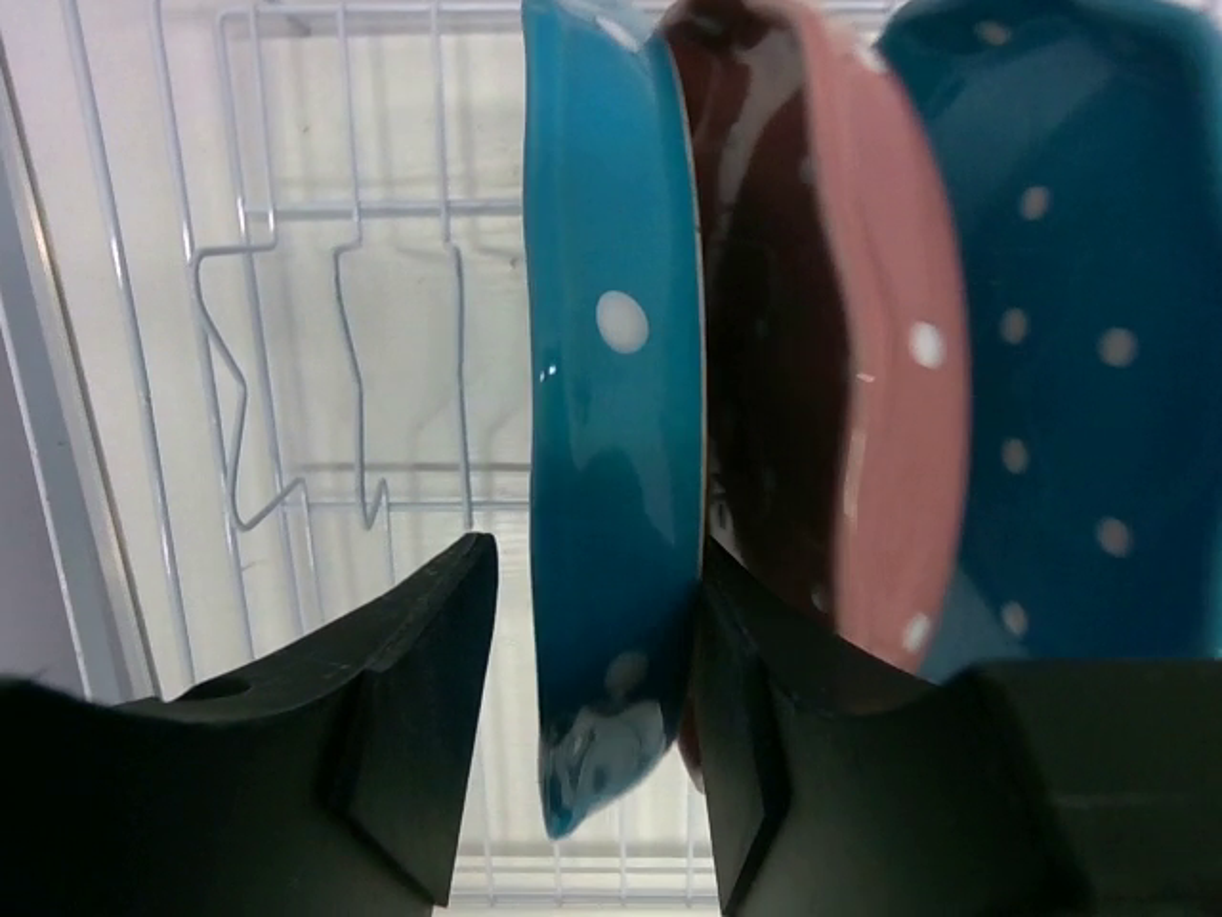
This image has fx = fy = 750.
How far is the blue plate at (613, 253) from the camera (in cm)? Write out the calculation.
Real size ≈ 2.5 cm
Opposite edges: (534, 418), (704, 414)
Size in pixels = sqrt((704 - 534)^2 + (418 - 414)^2) = 170 px
Distance = focal length * real size / size in pixels = 750 * 2.5 / 170 = 11.0 cm
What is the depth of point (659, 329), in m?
0.106
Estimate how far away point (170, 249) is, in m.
0.278
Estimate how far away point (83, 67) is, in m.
0.261
